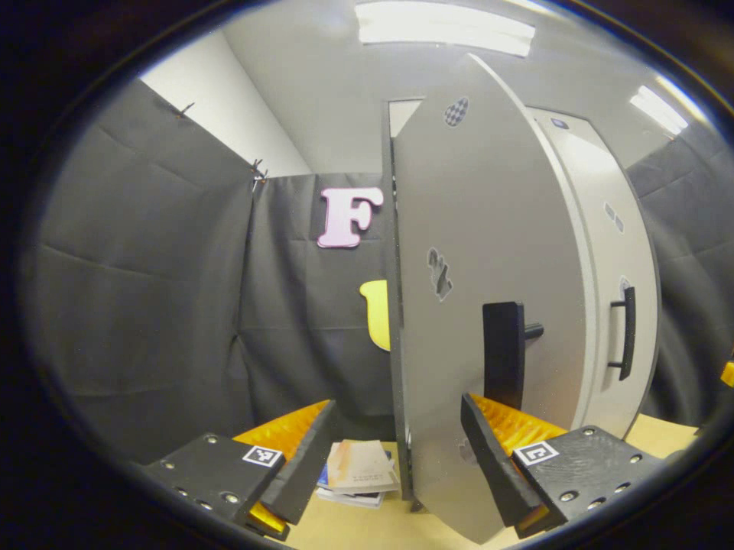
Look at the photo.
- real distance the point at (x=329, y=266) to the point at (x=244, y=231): 47.3 centimetres
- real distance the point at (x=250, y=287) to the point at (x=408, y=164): 91.9 centimetres
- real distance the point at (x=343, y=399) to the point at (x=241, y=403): 45.3 centimetres
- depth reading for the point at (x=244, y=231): 105.8 centimetres
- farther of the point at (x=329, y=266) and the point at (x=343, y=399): the point at (x=329, y=266)
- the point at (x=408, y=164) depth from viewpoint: 35.3 centimetres
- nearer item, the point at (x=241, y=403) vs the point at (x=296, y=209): the point at (x=241, y=403)
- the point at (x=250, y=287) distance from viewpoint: 100.8 centimetres
